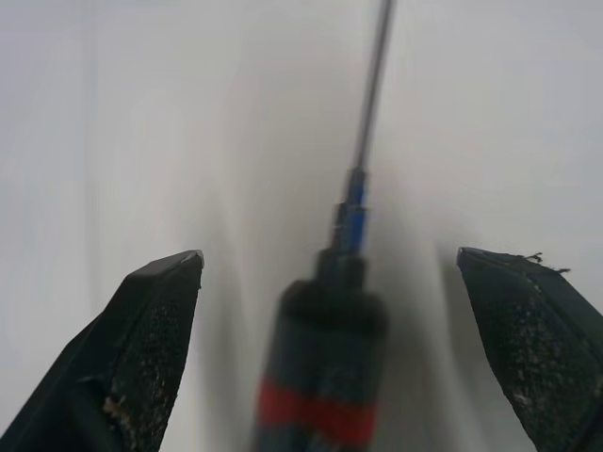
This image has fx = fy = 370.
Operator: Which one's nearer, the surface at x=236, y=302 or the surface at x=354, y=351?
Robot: The surface at x=354, y=351.
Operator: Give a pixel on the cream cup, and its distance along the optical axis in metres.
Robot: Cream cup not found.
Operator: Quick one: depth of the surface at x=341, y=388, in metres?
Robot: 0.087 m.
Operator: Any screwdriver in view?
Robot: Yes.
